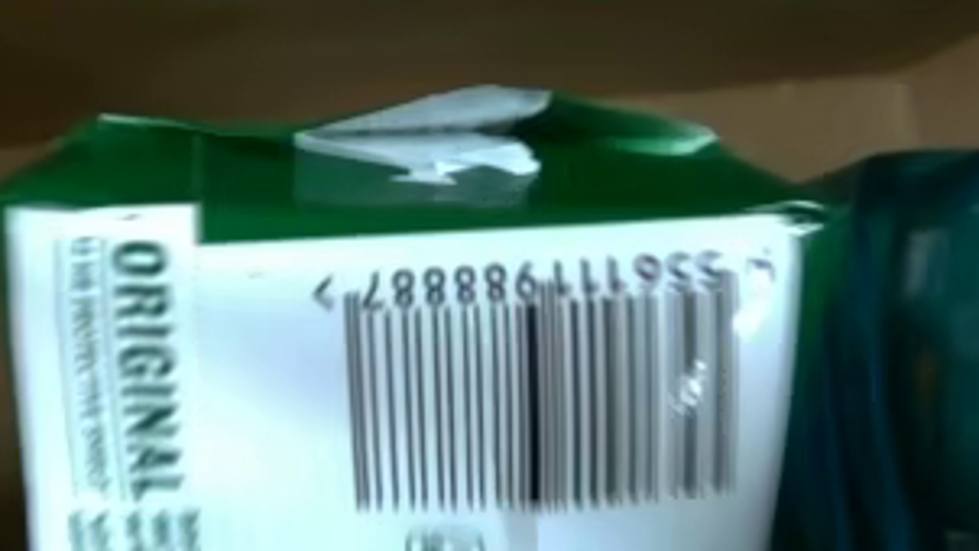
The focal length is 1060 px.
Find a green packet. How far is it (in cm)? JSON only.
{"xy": [403, 328], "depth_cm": 6.7}
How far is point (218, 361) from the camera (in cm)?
6.8
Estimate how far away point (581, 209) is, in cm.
6.9
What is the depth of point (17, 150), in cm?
16.8
